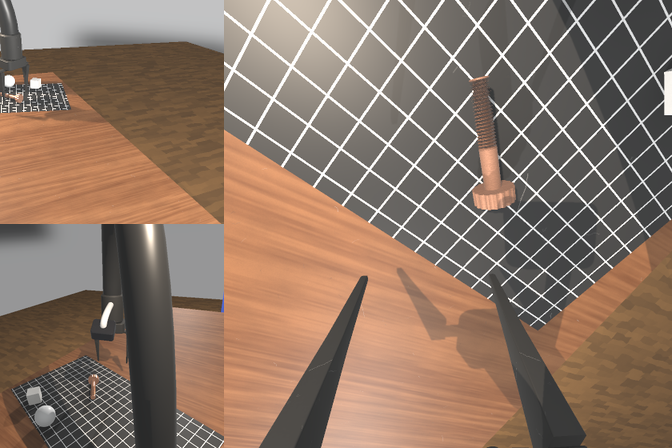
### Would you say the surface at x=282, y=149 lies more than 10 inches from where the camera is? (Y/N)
N.

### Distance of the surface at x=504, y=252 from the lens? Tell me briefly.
Close to 8.3 inches.

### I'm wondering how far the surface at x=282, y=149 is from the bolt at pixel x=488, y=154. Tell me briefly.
Best guess: 5.1 inches.

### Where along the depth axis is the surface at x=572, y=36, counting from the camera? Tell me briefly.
Close to 5.9 inches.

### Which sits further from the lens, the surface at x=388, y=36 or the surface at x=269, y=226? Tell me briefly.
Looks like the surface at x=269, y=226.

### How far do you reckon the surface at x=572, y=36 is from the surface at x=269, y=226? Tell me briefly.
Somewhere around 9.2 inches.

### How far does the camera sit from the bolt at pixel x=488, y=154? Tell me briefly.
About 6.0 inches.

